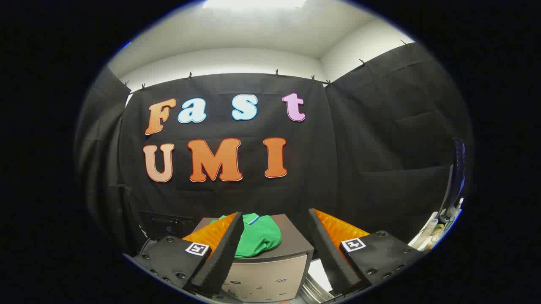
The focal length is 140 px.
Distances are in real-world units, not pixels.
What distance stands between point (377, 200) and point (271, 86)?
1391 mm

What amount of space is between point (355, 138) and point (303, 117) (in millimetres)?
482

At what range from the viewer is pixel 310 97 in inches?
45.24

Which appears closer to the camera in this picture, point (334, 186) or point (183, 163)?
point (183, 163)

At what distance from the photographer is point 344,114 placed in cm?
104.0

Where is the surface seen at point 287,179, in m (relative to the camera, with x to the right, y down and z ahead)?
(0.096, 0.224, 0.999)

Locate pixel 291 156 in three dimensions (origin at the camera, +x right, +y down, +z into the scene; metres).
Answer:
(0.132, 0.026, 1.028)

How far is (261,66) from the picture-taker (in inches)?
44.17

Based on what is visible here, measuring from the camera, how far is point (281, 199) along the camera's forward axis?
0.972 metres

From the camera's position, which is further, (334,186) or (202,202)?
(334,186)

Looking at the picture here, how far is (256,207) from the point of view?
917 mm

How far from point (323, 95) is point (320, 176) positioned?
90.1 centimetres

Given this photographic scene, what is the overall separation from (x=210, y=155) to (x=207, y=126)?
0.247 meters

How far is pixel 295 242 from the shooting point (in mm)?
382

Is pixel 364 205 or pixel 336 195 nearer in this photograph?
pixel 364 205

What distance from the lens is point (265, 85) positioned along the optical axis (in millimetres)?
1055

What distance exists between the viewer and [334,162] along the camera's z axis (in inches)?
44.25

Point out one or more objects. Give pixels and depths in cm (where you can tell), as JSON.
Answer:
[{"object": "dark upright panel", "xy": [455, 177]}, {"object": "dark box", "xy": [166, 226]}, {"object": "grey-brown box-shaped cabinet", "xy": [291, 236]}, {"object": "folded green garment", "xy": [258, 237], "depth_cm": 38.3}]
